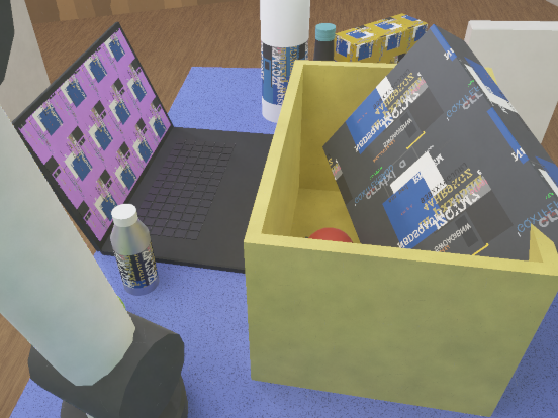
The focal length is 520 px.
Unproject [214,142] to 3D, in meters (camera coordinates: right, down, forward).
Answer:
(-0.119, -0.123, 0.967)

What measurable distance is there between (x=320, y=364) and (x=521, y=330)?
0.196m

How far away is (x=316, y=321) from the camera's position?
0.516 m

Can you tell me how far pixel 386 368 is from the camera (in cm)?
54.7

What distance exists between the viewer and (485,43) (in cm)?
199.6

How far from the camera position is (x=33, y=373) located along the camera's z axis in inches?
18.61

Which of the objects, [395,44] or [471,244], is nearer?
[471,244]

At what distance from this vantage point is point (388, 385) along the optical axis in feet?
1.857

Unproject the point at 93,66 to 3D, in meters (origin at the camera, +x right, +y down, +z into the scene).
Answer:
(-0.291, -0.225, 0.805)

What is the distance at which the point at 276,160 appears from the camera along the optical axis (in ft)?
1.835

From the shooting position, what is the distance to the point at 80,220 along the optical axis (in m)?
0.717

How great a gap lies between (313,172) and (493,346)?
0.424 metres

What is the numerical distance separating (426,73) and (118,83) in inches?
19.82

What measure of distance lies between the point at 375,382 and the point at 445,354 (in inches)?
3.40

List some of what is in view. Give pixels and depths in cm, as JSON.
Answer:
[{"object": "laptop", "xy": [143, 161], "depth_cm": 89.1}, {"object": "box", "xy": [455, 166], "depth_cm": 55.8}, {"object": "bottle", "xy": [282, 28], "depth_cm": 92.3}]

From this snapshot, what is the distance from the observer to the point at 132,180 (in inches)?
33.59
